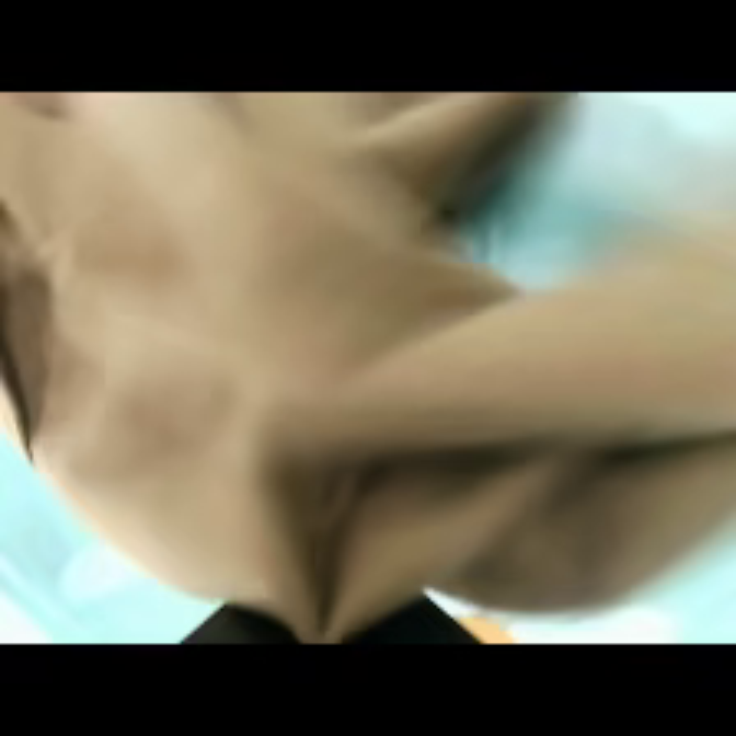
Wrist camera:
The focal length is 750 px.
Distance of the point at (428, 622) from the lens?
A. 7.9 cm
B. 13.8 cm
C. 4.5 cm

B. 13.8 cm

